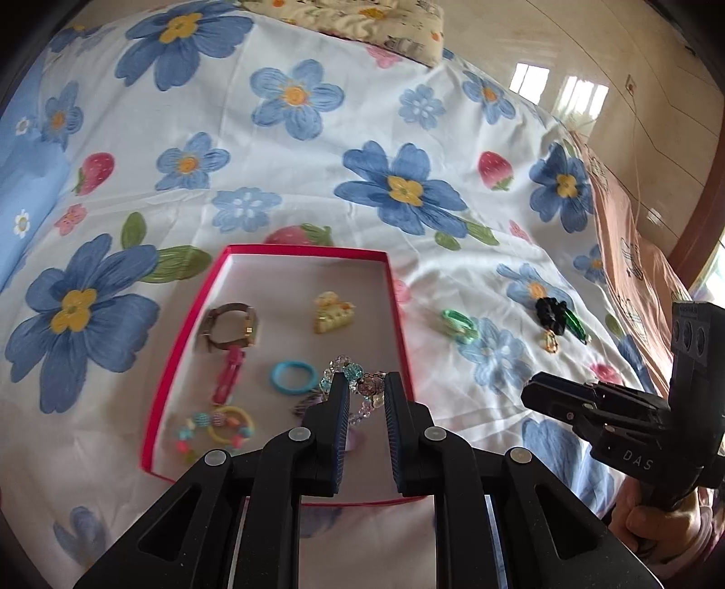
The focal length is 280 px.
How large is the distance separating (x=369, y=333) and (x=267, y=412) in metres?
0.132

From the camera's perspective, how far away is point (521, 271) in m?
0.471

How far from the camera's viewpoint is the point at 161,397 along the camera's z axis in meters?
0.178

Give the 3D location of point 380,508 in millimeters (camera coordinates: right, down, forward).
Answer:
(9, 144, 167)

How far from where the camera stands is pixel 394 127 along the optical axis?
1.620ft

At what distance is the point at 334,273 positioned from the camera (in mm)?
346

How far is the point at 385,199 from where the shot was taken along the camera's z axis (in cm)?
50.2

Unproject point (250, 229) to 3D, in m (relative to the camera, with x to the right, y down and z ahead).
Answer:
(-0.176, -0.122, 0.383)

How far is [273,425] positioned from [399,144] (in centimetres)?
56.0

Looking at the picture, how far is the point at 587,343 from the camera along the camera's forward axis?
37.6cm

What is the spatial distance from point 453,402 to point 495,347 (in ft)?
0.357

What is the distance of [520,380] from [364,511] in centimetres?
23.2

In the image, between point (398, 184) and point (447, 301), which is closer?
point (447, 301)

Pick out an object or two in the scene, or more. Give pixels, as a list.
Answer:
- crystal bead bracelet (351,373)
- beaded hair tie (222,423)

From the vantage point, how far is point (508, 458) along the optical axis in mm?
65

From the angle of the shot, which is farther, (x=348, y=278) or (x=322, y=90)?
(x=322, y=90)

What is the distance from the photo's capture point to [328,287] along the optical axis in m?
0.329

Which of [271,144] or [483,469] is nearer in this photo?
[483,469]
